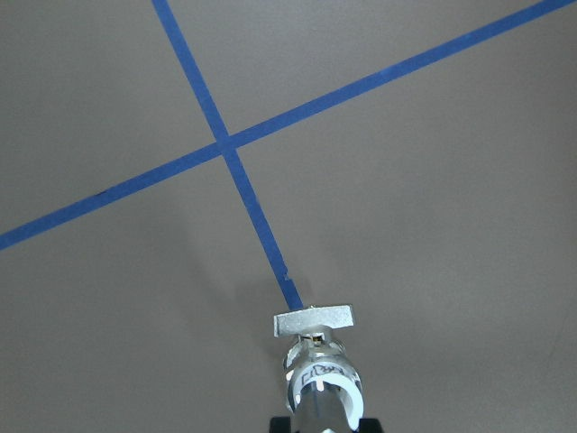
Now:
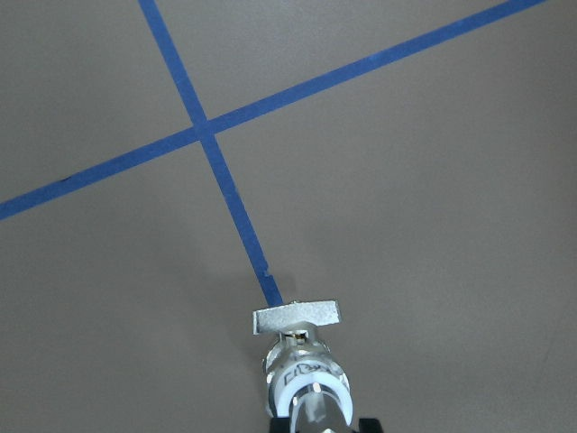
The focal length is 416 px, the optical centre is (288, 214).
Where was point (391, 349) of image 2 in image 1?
[404, 347]
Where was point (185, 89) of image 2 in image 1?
[208, 107]
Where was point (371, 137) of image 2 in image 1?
[383, 148]
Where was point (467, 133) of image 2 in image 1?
[475, 142]
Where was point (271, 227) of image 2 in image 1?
[290, 235]
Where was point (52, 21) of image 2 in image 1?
[84, 46]
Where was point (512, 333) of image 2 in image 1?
[519, 331]
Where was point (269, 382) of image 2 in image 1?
[288, 380]
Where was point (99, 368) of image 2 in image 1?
[135, 366]
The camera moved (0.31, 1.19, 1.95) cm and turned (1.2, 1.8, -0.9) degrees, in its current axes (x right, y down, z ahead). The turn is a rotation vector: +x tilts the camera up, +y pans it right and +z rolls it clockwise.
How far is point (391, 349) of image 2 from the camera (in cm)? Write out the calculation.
In image 1: (404, 347)
Lens distortion: small
Without the rotation = (404, 347) rotated by (-1.2, -1.8, 0.9) degrees = (389, 357)
Parallax in y = 357 − 349 = 8 px, too small to triangulate
Estimated depth ≈ 28.0 cm
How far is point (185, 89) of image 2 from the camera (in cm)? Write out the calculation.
In image 1: (208, 107)
Lens distortion: small
Without the rotation = (208, 107) rotated by (-1.2, -1.8, 0.9) degrees = (196, 114)
Parallax in y = 114 − 89 = 25 px
Pixels from centre = 114 − 214 = -100 px
Depth = (focal length × move down − pixels from centre × move ahead) ÷ parallax = (416 × 1.19 − (-100) × 1.95) ÷ 25 = (495.04 − (-195)) ÷ 25 = 690.04 ÷ 25 = 27.6 cm
